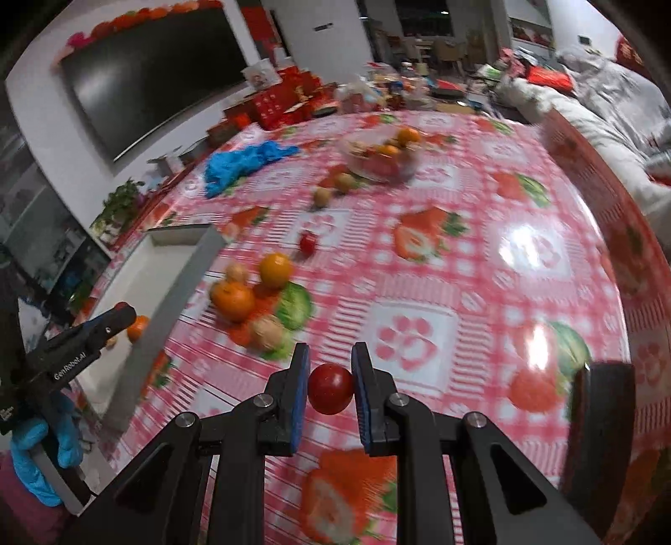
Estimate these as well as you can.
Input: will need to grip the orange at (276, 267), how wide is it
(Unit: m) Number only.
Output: 0.032
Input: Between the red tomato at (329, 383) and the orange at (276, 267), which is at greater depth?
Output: orange
